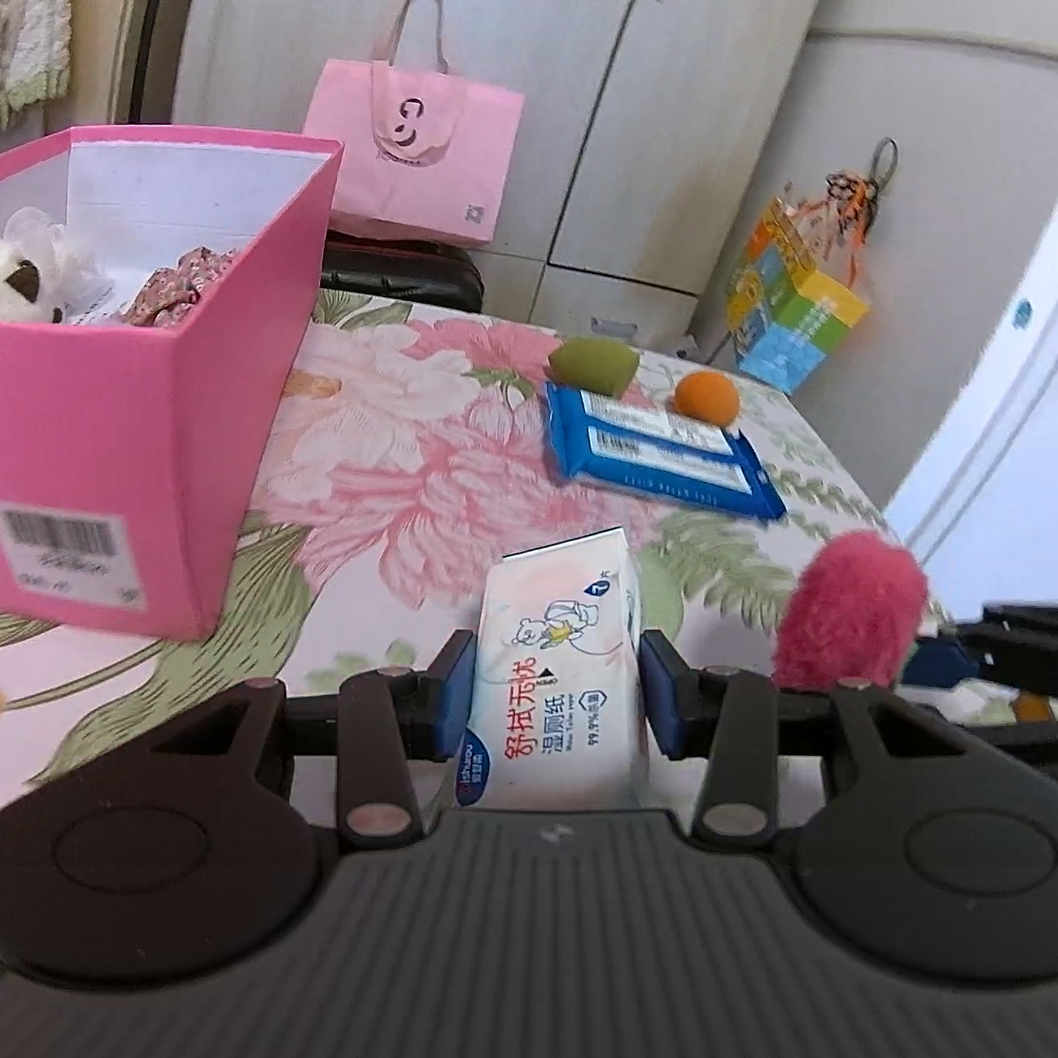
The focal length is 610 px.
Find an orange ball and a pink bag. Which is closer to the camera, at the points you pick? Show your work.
Orange ball: pixel (706, 395), depth ≈ 36.2 cm
Pink bag: pixel (430, 141), depth ≈ 74.7 cm
Compare the depths: 36.2 < 74.7
Closer: orange ball
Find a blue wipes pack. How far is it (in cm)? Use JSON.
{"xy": [601, 439], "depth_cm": 30.0}
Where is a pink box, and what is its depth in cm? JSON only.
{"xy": [77, 472], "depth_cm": 11.4}
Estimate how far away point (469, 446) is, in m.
0.296
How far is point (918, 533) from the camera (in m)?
0.743
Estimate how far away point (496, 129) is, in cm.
76.5
